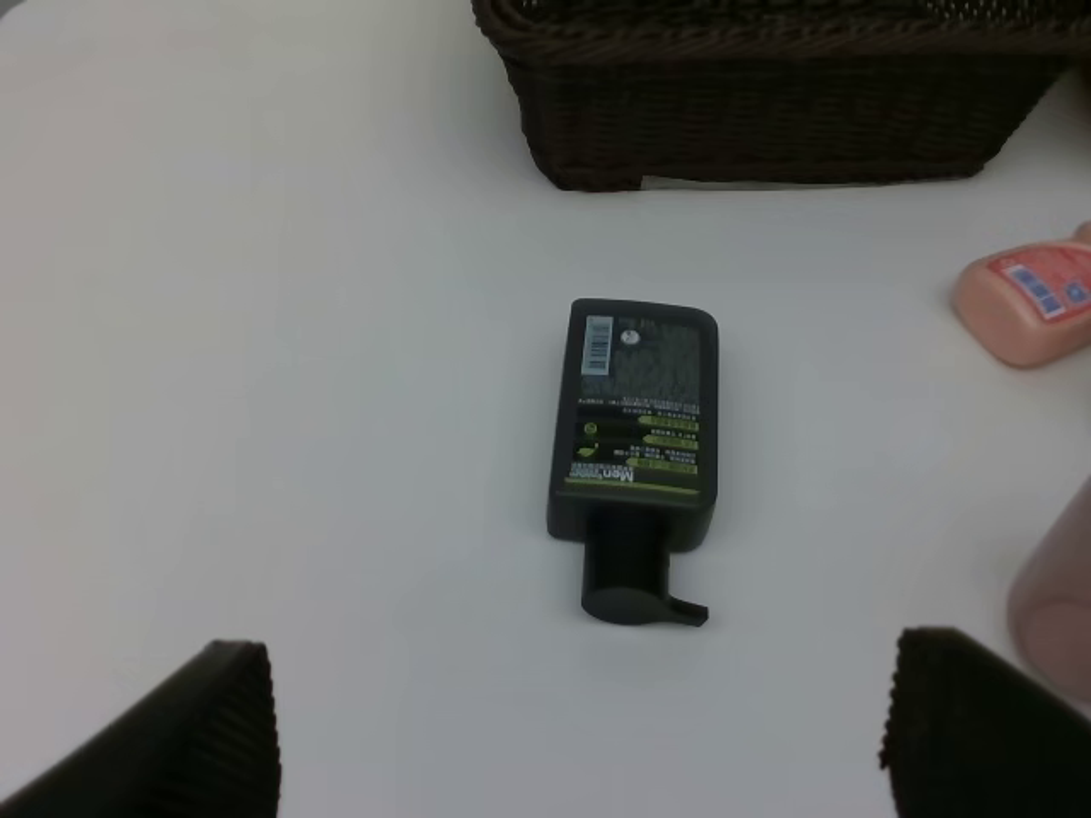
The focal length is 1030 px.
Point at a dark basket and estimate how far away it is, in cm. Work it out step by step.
Pixel: (767, 103)
Edge pixels: (517, 96), (1042, 96)
Size in pixels = 1042 - 517 = 525 px
Actual size: about 24.4 cm
Depth = focal length * actual size / size in pixels = 1030 * 24.4 / 525 = 47.9 cm
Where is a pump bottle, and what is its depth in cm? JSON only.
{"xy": [634, 428], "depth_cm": 40.3}
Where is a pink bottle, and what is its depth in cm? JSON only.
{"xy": [1032, 305], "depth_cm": 44.5}
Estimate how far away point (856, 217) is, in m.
0.52
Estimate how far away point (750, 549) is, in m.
0.41
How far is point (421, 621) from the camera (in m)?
0.39
